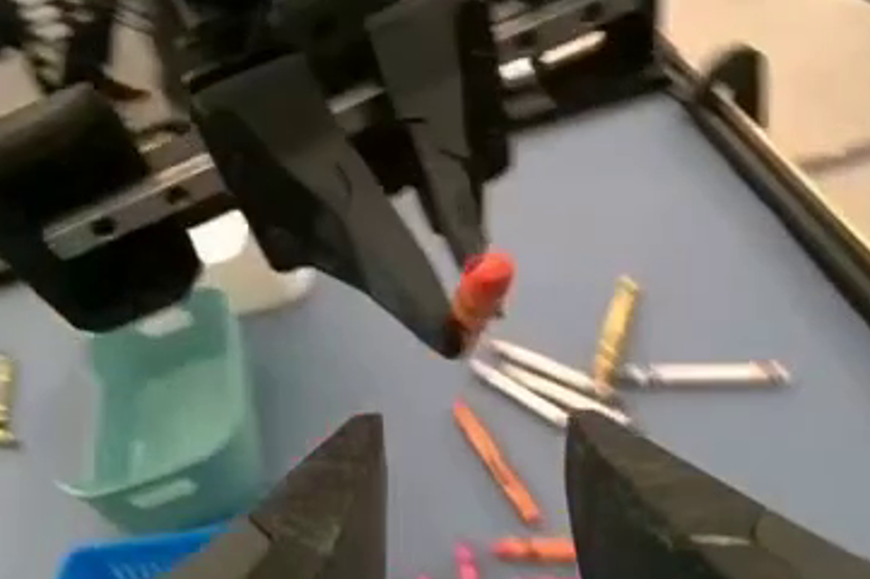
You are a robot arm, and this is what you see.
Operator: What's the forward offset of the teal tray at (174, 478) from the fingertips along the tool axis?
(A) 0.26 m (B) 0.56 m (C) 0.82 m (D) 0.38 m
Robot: (A) 0.26 m
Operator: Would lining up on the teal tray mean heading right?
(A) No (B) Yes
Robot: (A) No
